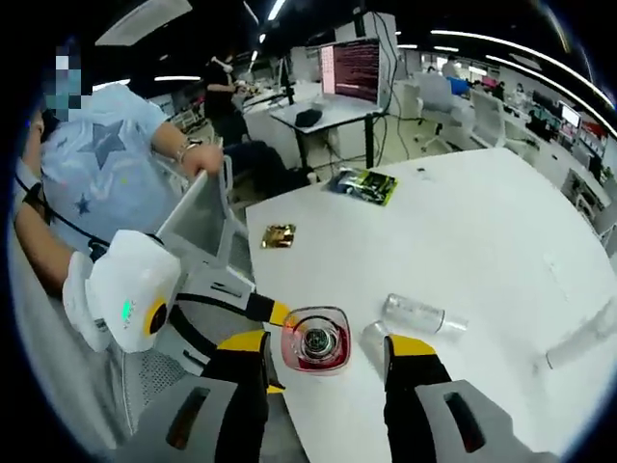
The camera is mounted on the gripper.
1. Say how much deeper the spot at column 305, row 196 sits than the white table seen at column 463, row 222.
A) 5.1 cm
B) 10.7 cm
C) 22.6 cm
B
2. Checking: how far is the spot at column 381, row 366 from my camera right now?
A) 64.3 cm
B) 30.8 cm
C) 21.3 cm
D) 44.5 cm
C
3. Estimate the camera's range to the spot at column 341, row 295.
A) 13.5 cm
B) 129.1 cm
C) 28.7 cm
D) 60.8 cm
C
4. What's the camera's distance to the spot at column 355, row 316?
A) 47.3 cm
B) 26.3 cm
B
